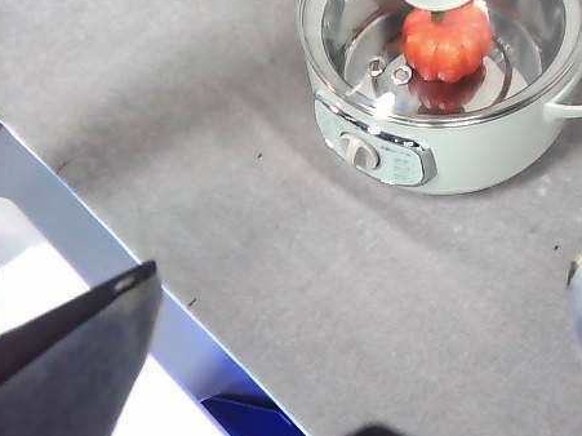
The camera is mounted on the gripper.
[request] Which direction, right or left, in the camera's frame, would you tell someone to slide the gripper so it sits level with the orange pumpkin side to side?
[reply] Right
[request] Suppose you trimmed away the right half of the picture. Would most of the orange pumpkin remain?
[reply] No
